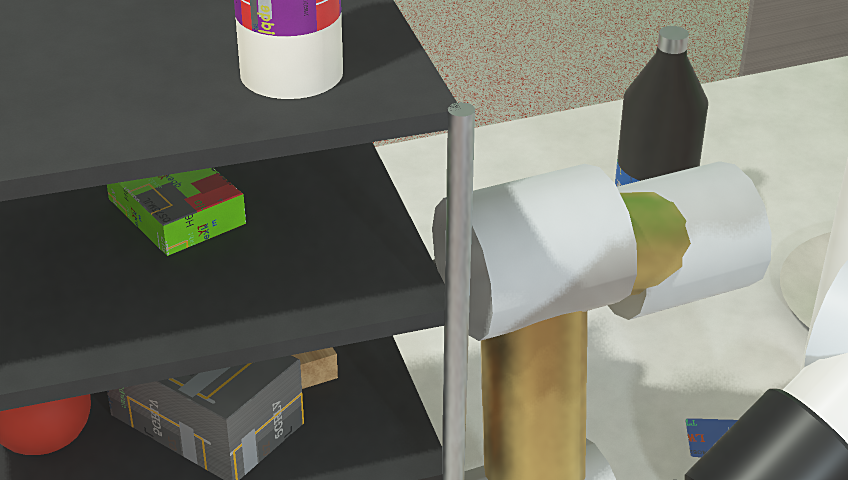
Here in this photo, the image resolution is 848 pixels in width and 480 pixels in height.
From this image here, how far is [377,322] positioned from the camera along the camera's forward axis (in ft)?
2.907

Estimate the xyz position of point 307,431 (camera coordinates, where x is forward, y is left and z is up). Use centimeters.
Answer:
(101.4, 8.2, -13.4)

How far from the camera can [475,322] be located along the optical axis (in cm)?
98.5

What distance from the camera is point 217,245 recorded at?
949 millimetres

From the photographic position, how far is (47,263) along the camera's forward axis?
3.059 feet

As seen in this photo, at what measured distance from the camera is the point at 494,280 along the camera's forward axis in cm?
94.1

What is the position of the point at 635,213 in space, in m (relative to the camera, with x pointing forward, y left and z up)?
(1.036, -0.152, 0.019)

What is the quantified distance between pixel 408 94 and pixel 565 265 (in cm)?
19.6

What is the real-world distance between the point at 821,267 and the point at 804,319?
11.2cm

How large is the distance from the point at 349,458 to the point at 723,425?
57.8 cm

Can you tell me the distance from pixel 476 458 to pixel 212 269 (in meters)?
0.555

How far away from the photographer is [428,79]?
0.838 meters

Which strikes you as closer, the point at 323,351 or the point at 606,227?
the point at 606,227

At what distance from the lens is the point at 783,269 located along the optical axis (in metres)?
1.628

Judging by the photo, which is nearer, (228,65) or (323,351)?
(228,65)

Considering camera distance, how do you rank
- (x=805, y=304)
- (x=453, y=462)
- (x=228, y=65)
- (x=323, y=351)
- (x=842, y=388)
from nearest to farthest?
1. (x=842, y=388)
2. (x=228, y=65)
3. (x=453, y=462)
4. (x=323, y=351)
5. (x=805, y=304)

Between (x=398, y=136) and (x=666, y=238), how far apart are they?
0.311 meters

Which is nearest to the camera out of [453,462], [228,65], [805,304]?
[228,65]

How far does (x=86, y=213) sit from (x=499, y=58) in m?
2.620

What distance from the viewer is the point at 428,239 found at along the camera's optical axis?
170.2cm

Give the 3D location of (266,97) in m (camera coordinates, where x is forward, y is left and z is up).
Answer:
(0.821, 0.090, 0.081)

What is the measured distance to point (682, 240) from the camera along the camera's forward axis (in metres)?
1.062

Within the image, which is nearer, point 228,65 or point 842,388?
point 842,388
